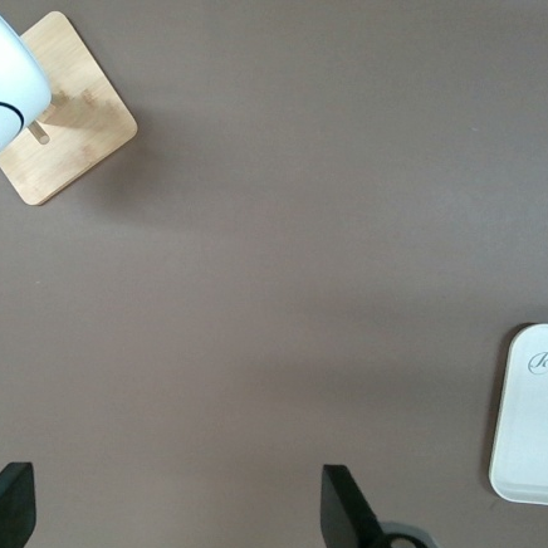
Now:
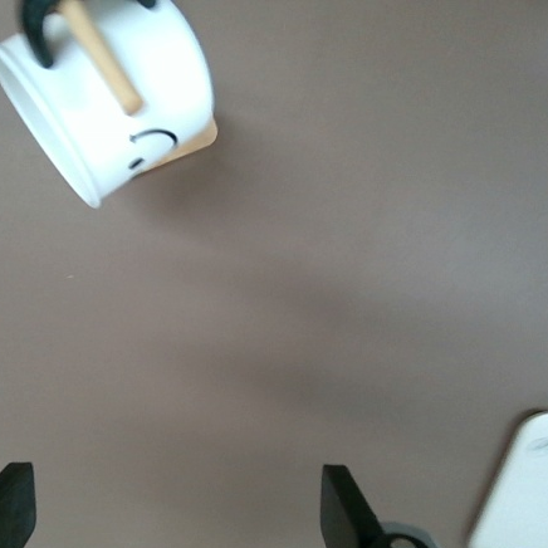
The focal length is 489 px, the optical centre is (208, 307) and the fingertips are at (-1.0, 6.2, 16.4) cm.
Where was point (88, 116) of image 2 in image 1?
out of view
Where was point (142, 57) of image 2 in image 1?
out of view
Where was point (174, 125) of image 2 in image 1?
[7, 96]
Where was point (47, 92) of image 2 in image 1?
out of view
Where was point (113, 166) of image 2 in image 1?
out of view
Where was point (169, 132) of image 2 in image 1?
[5, 104]
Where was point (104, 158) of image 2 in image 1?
out of view
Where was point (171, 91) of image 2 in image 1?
out of view
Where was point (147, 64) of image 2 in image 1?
out of view
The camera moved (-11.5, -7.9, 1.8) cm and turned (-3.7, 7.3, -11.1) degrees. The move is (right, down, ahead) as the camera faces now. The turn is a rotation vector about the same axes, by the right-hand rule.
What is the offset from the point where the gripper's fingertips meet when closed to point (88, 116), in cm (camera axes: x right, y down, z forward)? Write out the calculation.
Same point in image 1: out of view, so can't triangulate
Depth ≈ 22.9 cm
Right of the camera = (x − centre x) × depth ÷ focal length = (88 − 208) × 22.9 ÷ 489 = -5.6 cm
Down from the camera = (y − centre y) × depth ÷ focal length = (116 − 307) × 22.9 ÷ 489 = -8.9 cm
From the fingertips = (right, down, depth) − fingertips = (-5.6, -8.9, 22.9) − (-1.0, 6.2, 16.4) = (-4.6, -15.1, 6.5) cm
Between the fingers? no
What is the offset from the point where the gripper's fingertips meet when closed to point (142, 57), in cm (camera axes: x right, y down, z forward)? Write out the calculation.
Same point in image 1: out of view, so can't triangulate
Depth ≈ 23.1 cm
Right of the camera = (x − centre x) × depth ÷ focal length = (142 − 208) × 23.1 ÷ 489 = -3.1 cm
Down from the camera = (y − centre y) × depth ÷ focal length = (57 − 307) × 23.1 ÷ 489 = -11.8 cm
From the fingertips = (right, down, depth) − fingertips = (-3.1, -11.8, 23.1) − (-1.0, 6.2, 16.4) = (-2.1, -18.0, 6.7) cm
Between the fingers? no
